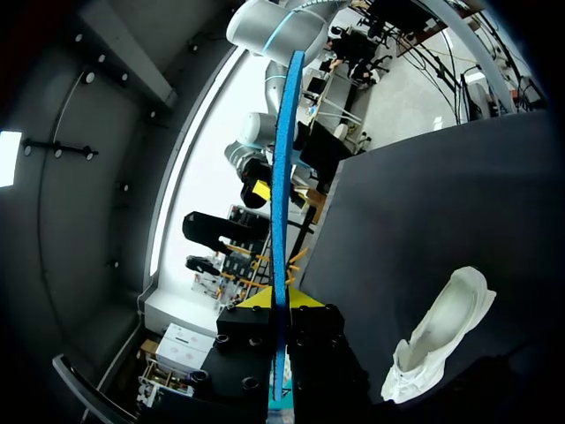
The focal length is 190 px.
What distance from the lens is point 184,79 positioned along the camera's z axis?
2.324 m

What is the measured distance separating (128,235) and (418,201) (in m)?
3.796

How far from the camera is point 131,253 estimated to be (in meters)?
2.582

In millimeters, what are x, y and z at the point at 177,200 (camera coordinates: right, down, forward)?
(-1883, -284, 3031)

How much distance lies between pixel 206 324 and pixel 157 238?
1.804 m

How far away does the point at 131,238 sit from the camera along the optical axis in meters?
2.552

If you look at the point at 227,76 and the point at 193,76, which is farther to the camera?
the point at 227,76

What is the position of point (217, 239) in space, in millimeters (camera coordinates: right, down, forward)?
(-742, 272, 2083)

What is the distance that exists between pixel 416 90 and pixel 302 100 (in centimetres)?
211.7

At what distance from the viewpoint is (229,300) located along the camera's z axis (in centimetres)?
321.9

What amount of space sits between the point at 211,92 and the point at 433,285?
3556mm

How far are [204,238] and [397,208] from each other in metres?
2.044

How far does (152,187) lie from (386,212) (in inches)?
128.66

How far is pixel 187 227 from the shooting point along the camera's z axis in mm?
2064

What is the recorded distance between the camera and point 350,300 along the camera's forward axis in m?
0.513

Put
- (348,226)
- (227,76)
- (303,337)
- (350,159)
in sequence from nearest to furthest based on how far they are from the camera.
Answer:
(303,337) → (348,226) → (350,159) → (227,76)

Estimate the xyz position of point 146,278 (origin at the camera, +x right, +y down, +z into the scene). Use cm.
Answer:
(-261.5, 120.3, 277.5)

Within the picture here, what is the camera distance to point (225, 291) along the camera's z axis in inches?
128.18

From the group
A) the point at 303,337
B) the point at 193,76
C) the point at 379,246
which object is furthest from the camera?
the point at 193,76

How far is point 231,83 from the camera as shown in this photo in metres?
2.839

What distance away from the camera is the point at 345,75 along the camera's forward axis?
113.83 inches

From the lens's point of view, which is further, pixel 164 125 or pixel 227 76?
pixel 227 76

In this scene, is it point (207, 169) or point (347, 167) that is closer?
point (347, 167)
